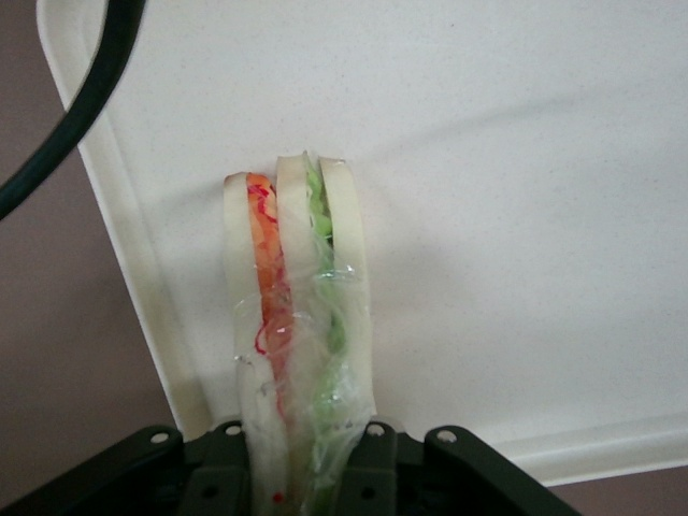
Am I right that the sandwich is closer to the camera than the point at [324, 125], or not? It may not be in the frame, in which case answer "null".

Yes.

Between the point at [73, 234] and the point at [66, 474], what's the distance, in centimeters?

Approx. 13.8 centimeters.

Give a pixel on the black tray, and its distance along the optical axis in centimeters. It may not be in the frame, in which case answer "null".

null

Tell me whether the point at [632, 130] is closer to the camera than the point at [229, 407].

Yes.

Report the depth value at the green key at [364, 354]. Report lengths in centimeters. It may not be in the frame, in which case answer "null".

null

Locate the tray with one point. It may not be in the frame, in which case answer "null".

[516, 215]

